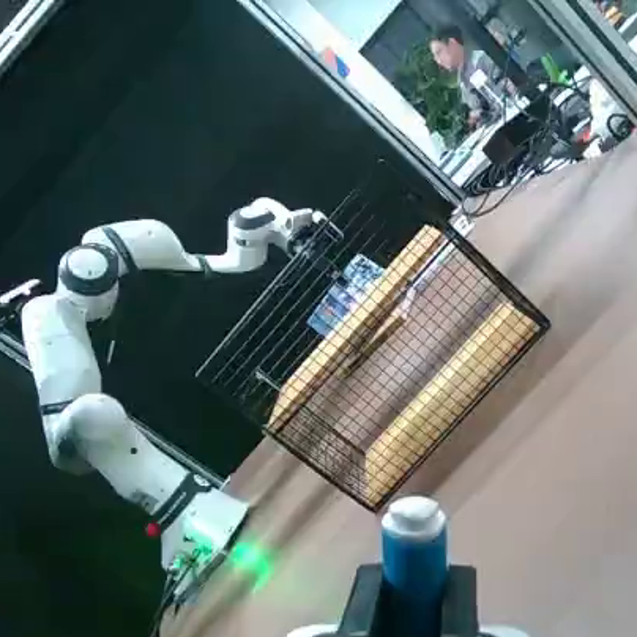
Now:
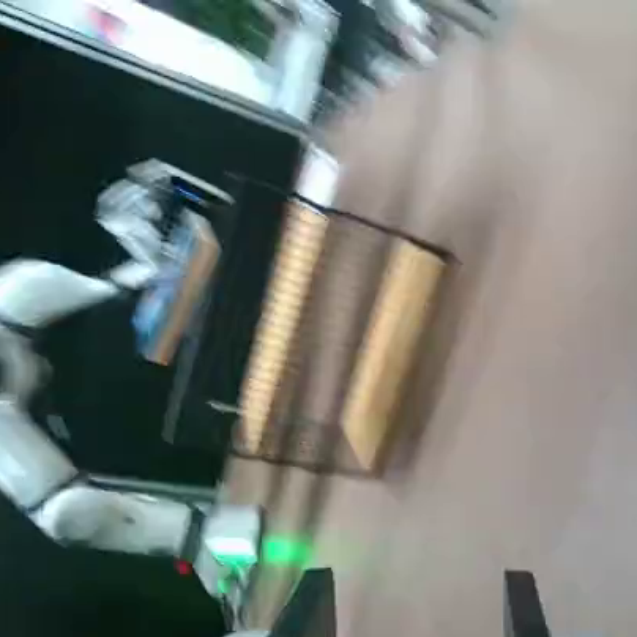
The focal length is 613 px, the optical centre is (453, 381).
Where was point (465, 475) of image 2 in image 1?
[471, 539]
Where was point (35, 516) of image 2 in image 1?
[48, 418]
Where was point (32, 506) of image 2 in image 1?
[50, 408]
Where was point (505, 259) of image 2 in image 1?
[602, 341]
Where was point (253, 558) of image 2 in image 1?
[219, 549]
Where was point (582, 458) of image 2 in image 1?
[612, 560]
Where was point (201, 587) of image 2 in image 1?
[158, 555]
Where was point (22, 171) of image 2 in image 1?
[199, 125]
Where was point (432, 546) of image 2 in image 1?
hidden
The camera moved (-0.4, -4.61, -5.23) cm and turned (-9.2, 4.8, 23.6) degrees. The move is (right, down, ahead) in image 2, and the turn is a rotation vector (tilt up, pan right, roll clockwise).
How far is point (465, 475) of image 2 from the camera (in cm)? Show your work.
Same point in image 1: (471, 539)
Lens distortion: small
Corrected for the turn = (471, 539) rotated by (9.2, -4.8, -23.6) degrees = (461, 430)
Shift in y = 430 - 475 = -45 px
Pixels from centre = 430 - 381 = 49 px
Depth = (focal length · move down - pixels from centre · move ahead) / shift = (613 · (-4.61) - 49 · (-5.23)) / (-45) = (-2825.93 - (-256.27)) / (-45) = -2569.66 / (-45) = 57.1 cm
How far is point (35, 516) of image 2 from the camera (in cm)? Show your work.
Same point in image 1: (48, 418)
Lens distortion: small
Corrected for the turn = (48, 418) rotated by (9.2, -4.8, -23.6) degrees = (11, 498)
Shift in x = 11 - 35 = -24 px
Pixels from centre = 11 - 453 = -442 px
Depth = (focal length · move right - pixels from centre · move ahead) / shift = (613 · (-0.4) - (-442) · (-5.23)) / (-24) = (-245.2 - 2311.66) / (-24) = -2556.86 / (-24) = 106.5 cm
